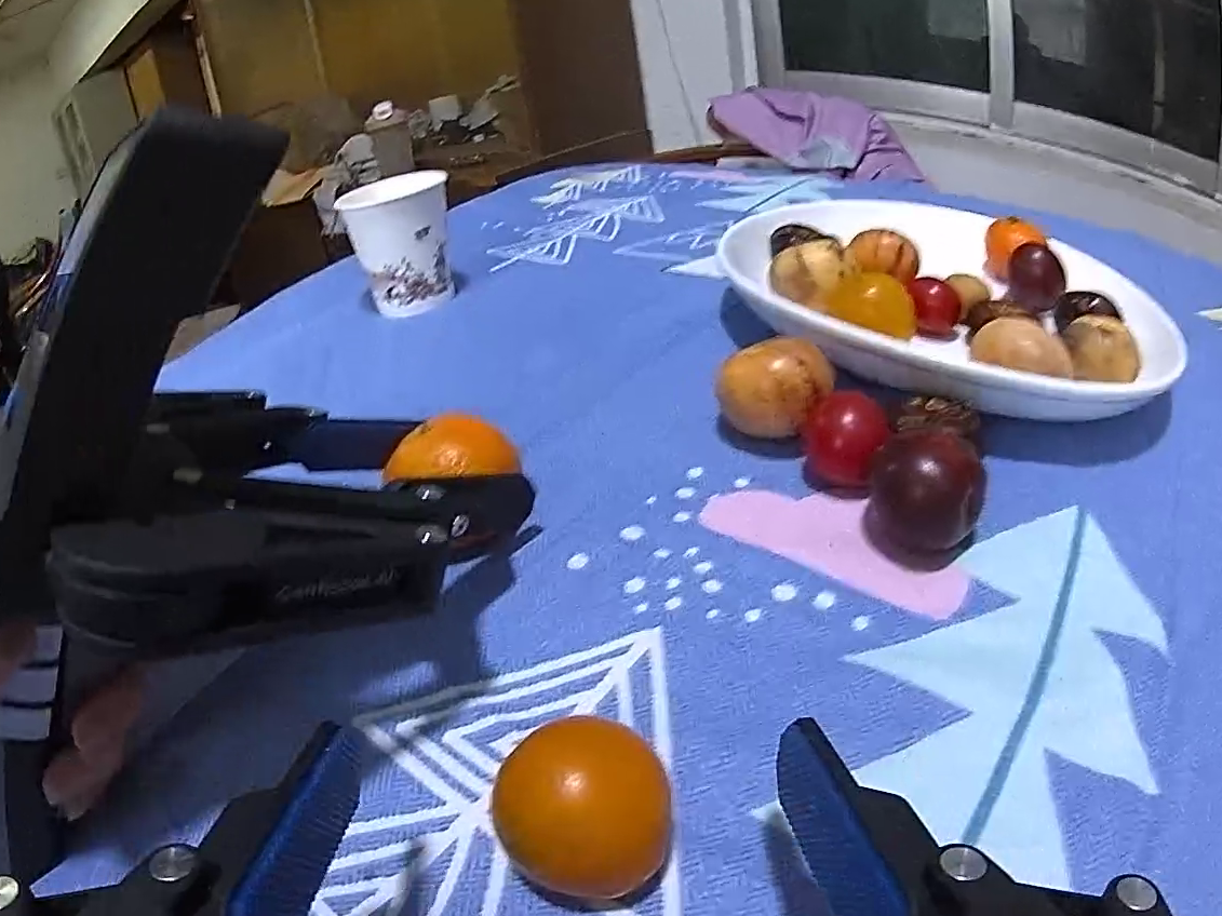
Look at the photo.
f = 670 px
<question>In the displayed image, does the red tomato at (x=846, y=425) lie down or up relative to the white plate at (x=948, y=234)? Format: JSON</question>
<answer>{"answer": "down"}</answer>
<question>Move the white plate at (x=948, y=234), not the camera: which way, horizontally, gets it centred in the image? Format: JSON</question>
<answer>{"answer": "left"}</answer>
<question>The red tomato at (x=846, y=425) is where the white plate at (x=948, y=234) needs to go. Does it have to move closer to the camera or farther from the camera? Format: JSON</question>
<answer>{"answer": "closer"}</answer>
<question>To get to the red tomato at (x=846, y=425), must the dark brown fruit at (x=1081, y=304) move right or left in the picture? Format: JSON</question>
<answer>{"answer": "left"}</answer>
<question>Does the width of the orange at (x=581, y=791) fall short of 0.018 meters? Format: JSON</question>
<answer>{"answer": false}</answer>
<question>Imagine someone sliding the orange at (x=581, y=791) over to the dark brown fruit at (x=1081, y=304). Right or left, in the image? Format: JSON</question>
<answer>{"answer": "right"}</answer>
<question>Quick one: in the image, is the red tomato at (x=846, y=425) down or up from the orange at (x=581, y=791)? Format: JSON</question>
<answer>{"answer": "up"}</answer>
